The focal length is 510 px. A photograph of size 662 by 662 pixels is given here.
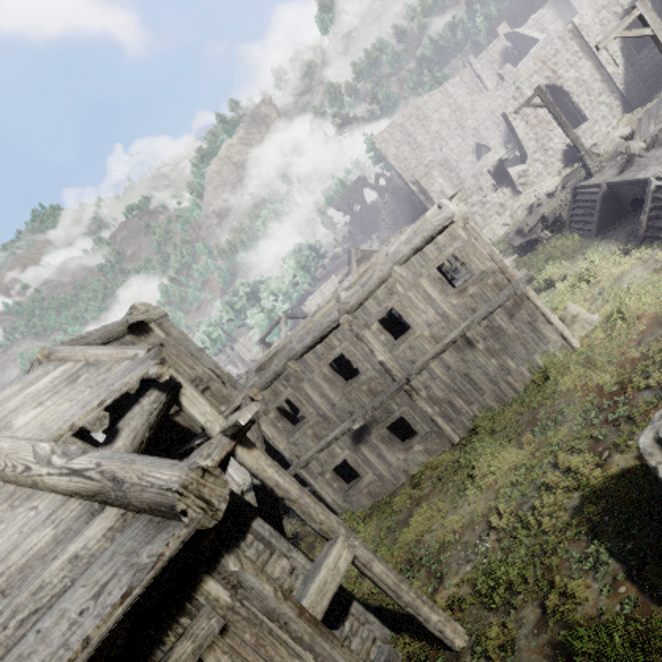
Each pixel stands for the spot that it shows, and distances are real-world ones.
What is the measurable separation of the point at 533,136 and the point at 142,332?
117ft

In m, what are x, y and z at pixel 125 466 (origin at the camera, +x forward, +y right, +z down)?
(4.78, -1.89, 1.28)

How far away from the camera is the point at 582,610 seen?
7529 millimetres

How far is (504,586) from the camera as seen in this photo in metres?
8.98

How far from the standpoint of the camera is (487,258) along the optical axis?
47.1 feet

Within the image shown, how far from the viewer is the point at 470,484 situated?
12597mm

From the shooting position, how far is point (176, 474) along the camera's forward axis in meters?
4.37

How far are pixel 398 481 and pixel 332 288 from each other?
5234 centimetres

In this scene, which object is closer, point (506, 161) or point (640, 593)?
point (640, 593)

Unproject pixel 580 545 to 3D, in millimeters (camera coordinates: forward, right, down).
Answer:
(8597, 4561, 3922)

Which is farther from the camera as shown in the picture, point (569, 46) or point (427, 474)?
point (569, 46)

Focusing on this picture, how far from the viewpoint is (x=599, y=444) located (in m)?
10.4

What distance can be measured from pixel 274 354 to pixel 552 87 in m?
31.8

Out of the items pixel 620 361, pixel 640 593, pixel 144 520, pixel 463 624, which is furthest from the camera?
pixel 620 361

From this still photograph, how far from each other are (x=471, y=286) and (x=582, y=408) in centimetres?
460

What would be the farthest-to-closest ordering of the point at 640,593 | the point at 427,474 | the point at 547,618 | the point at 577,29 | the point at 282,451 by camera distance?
the point at 577,29 > the point at 282,451 > the point at 427,474 > the point at 547,618 > the point at 640,593

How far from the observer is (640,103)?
35546mm

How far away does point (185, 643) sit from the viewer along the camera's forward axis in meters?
4.32

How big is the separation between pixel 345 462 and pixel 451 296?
8.70m

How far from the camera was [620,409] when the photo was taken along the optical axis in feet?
35.1

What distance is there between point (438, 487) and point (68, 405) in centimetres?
1012

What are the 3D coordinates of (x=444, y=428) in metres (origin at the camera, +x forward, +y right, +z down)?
(15.51, 3.63, 3.12)

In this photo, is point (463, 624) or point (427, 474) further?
point (427, 474)
